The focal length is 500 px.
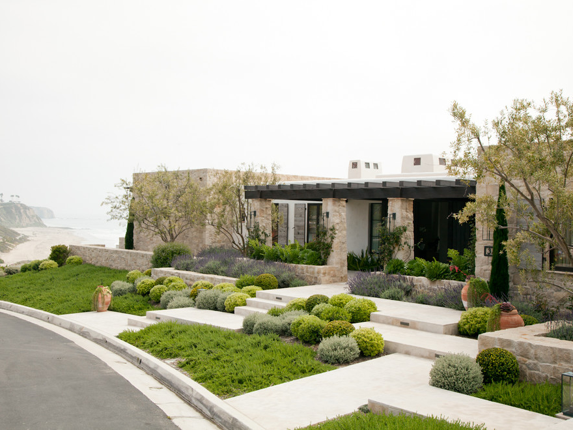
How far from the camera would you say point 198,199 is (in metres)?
23.0

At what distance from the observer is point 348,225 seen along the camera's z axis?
18545 mm

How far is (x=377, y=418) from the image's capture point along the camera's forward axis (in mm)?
5297

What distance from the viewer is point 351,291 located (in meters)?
13.5

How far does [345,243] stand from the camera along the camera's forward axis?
53.4 ft

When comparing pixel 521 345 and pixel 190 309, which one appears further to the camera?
pixel 190 309

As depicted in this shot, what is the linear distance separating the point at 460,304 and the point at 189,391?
6.73 metres

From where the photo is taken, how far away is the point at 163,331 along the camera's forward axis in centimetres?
1050

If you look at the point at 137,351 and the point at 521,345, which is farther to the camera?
the point at 137,351

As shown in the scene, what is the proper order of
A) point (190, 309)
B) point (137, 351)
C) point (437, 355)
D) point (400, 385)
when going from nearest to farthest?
point (400, 385) → point (437, 355) → point (137, 351) → point (190, 309)

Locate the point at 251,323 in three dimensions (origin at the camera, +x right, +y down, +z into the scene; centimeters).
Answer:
(-72, 219, 1015)

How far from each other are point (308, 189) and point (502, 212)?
737 cm

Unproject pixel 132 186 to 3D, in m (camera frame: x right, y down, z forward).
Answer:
(-7.34, -1.38, 23.98)

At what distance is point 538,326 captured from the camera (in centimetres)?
766

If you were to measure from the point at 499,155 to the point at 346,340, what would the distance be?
3735 millimetres

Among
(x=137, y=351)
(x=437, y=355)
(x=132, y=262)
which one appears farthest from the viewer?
(x=132, y=262)

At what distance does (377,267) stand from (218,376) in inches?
413

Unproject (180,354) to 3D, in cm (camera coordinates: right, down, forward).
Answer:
(-188, 248, 894)

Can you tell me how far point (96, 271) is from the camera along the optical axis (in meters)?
23.0

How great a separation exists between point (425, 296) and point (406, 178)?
24.4 ft

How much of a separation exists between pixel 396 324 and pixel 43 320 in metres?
10.4

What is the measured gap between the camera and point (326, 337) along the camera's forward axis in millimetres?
8792
